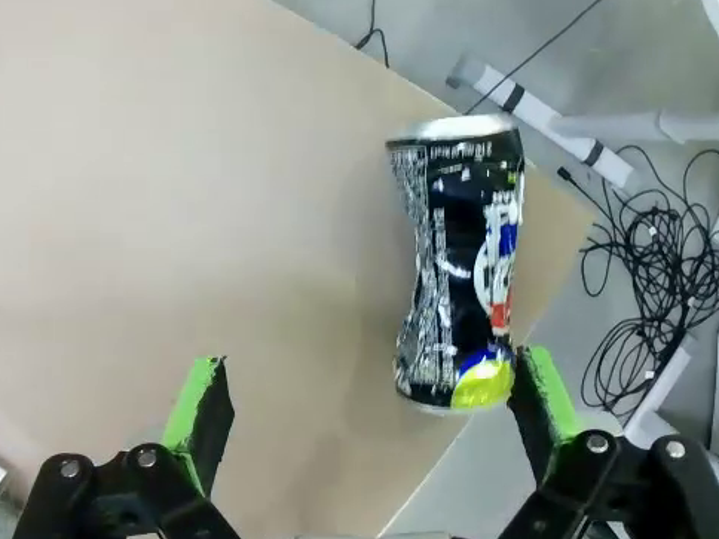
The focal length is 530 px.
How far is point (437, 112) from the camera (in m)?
0.230
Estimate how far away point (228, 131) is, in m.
0.224
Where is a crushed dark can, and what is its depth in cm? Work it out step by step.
Location: (458, 167)
Endpoints: (454, 118), (463, 409)
Apparent size = √((463 - 454)² + (409 - 118)²) = 291 px
Actual size ≈ 10.7 cm
Depth = focal length · actual size / apparent size = 530 · 10.7 / 291 = 19.5 cm
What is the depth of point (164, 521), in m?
0.074
